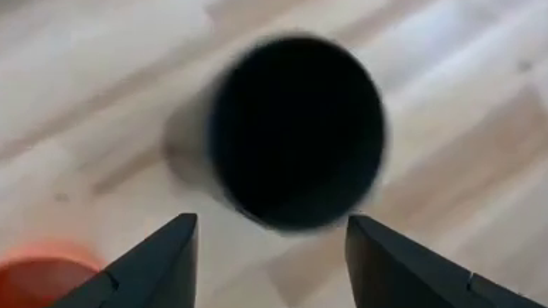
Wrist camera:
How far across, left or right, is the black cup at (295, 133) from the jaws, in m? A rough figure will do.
right 0.02 metres
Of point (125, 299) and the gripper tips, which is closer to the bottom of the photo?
point (125, 299)
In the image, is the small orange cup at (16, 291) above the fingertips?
no
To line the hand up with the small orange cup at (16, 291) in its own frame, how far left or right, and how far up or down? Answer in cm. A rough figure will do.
left 9 centimetres, down 5 centimetres
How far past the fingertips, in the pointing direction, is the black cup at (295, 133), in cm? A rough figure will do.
13 centimetres
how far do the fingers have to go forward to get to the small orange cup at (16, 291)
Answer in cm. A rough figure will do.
4 centimetres
